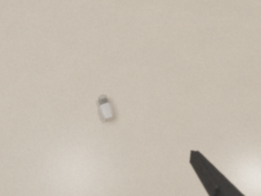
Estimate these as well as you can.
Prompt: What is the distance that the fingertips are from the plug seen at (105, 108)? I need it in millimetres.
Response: ~139 mm

